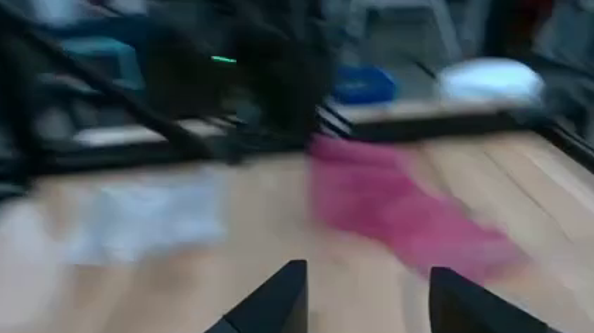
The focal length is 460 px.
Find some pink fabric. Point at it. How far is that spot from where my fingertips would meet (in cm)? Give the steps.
Where the fingertips would meet: pixel (373, 283), depth ~ 10.9 cm
Pink fabric: pixel (372, 203), depth ~ 48.0 cm
Forward = object depth - fingertip depth = 48.0 - 10.9 = 37.1 cm
Right of the fingertips ~ 3.5 cm
Down from the fingertips ~ -2.1 cm
Total distance = sqrt(forward**2 + right**2 + down**2) = sqrt(37.1**2 + 3.5**2 + (-2.1)**2) = 37.3 cm
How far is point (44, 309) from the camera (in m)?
0.391
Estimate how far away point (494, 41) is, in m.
3.890
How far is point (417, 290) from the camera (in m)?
0.382
